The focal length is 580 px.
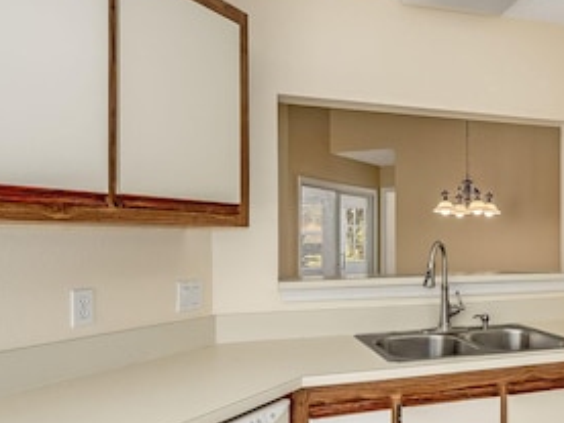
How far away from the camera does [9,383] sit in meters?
1.73

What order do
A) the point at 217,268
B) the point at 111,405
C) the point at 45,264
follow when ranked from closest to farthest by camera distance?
the point at 111,405, the point at 45,264, the point at 217,268

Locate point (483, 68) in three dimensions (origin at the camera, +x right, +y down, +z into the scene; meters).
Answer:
(0.95, -0.67, 2.61)

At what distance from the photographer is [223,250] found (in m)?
2.43

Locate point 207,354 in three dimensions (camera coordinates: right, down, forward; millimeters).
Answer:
(-244, 519, 2178)

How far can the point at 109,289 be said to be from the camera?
6.66 feet

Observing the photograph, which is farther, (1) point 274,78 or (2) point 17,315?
(1) point 274,78

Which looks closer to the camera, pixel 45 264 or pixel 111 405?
pixel 111 405

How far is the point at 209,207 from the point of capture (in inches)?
77.7

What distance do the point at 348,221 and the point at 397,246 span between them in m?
0.51

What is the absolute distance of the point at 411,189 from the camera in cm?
494

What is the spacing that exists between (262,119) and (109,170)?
0.91 m

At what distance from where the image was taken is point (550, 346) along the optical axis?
2042 millimetres

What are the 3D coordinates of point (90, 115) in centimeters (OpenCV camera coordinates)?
(-45, -23, 161)

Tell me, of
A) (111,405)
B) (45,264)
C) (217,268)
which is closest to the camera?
(111,405)

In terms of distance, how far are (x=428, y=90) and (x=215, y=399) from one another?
5.47ft

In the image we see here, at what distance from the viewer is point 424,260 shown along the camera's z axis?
482 centimetres

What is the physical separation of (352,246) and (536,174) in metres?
1.70

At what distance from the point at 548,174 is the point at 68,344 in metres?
4.03

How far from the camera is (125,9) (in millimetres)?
1712

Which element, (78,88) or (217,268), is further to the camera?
(217,268)

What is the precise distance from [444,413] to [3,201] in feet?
4.49

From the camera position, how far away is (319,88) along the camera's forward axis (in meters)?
2.50
